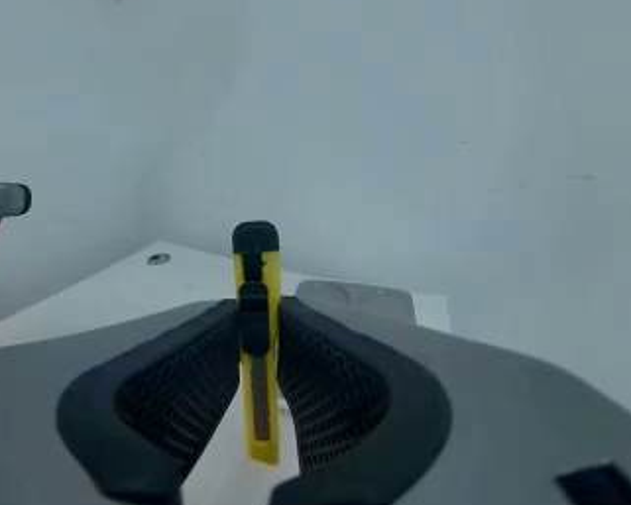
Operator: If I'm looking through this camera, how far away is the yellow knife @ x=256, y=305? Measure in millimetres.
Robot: About 111 mm.
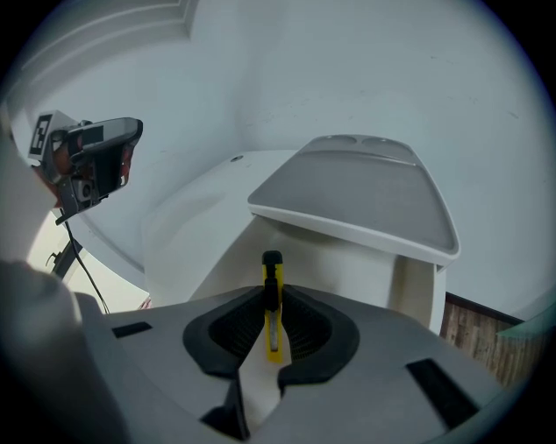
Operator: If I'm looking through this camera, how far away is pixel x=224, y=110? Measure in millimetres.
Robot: About 592 mm.
